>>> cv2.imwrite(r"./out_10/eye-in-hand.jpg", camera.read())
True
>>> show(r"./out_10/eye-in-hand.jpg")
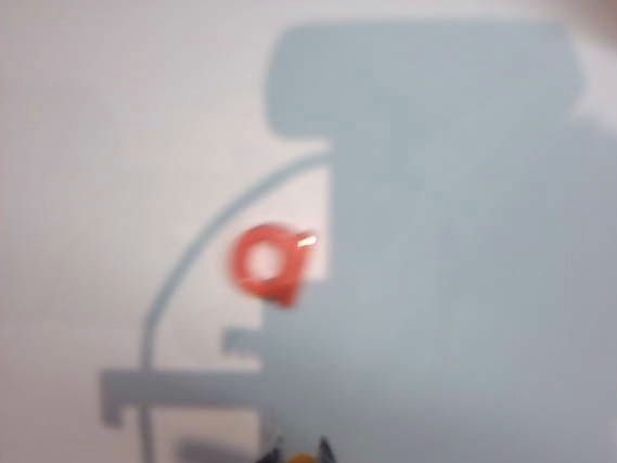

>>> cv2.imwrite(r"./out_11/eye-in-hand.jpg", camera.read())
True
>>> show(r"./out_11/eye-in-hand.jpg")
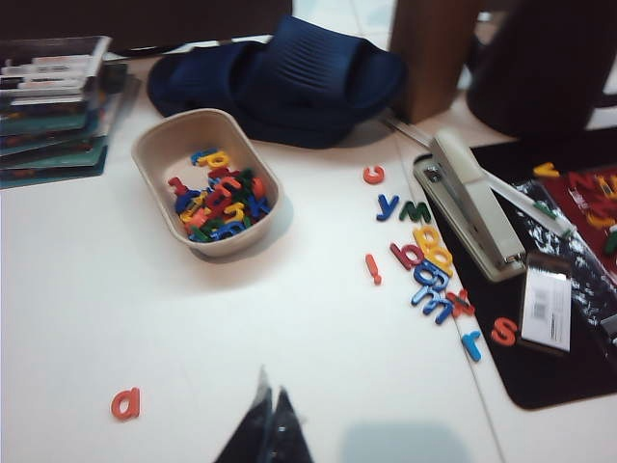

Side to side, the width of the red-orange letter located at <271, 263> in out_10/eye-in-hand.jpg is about twenty-three millimetres.
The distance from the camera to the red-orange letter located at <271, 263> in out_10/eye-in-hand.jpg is one hundred forty-three millimetres.
